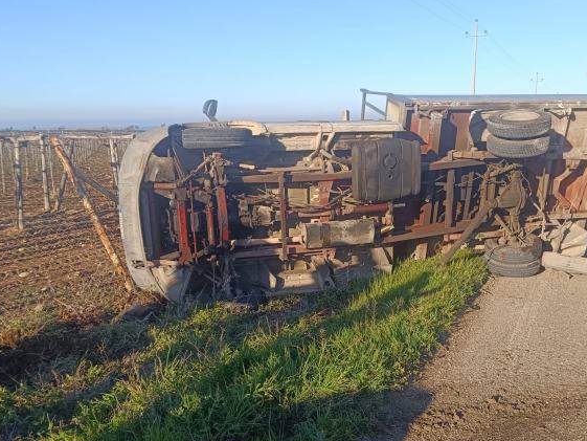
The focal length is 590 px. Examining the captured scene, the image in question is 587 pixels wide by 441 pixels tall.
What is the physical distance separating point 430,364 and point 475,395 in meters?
0.62

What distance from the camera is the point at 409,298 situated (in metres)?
6.38

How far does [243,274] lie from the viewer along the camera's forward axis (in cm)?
728

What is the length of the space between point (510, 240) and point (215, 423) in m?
5.40

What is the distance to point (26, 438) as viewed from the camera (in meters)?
3.94

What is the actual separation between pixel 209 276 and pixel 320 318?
150cm

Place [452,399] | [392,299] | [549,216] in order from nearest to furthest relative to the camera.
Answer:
[452,399] < [392,299] < [549,216]

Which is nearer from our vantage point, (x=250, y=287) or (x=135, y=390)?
(x=135, y=390)

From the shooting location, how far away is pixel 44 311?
6978 mm

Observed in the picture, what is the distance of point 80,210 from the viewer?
16.3 metres

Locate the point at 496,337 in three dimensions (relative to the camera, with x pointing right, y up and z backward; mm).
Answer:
(1948, -1124, -5462)

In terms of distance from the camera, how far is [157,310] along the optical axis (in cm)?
665

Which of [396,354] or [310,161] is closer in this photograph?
[396,354]

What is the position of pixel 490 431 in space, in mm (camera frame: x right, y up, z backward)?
(1335, -1429, -3837)

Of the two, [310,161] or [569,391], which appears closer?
[569,391]

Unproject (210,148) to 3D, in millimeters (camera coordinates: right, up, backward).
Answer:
(-917, 804, -6764)

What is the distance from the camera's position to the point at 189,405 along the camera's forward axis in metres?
3.91

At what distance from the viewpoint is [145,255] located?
680 centimetres

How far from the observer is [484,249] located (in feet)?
26.9

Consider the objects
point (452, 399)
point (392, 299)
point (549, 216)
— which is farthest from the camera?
point (549, 216)

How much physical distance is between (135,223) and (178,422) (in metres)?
3.36

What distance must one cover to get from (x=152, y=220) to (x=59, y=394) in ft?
8.42

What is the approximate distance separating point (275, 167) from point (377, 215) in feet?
4.62
